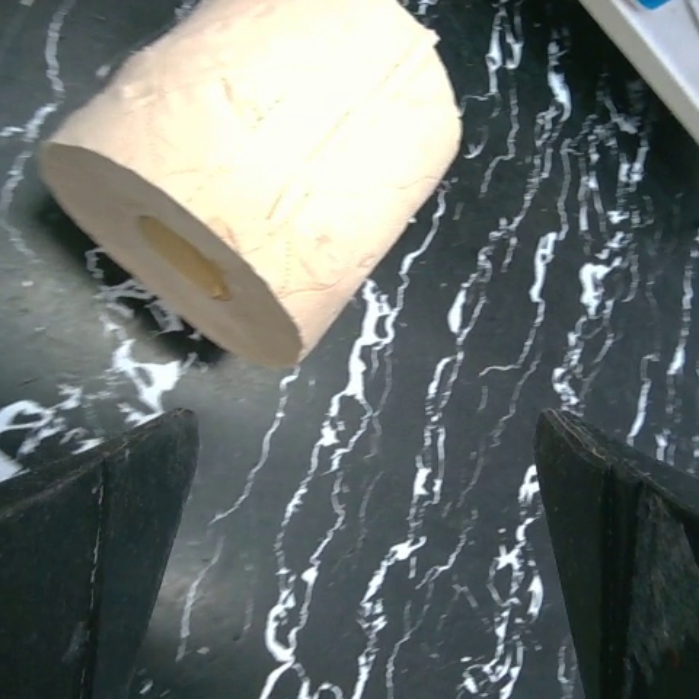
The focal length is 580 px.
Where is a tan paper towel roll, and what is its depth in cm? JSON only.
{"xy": [255, 159], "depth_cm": 16.0}
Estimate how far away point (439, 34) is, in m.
0.340
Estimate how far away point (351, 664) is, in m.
0.297
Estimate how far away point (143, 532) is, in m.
0.114
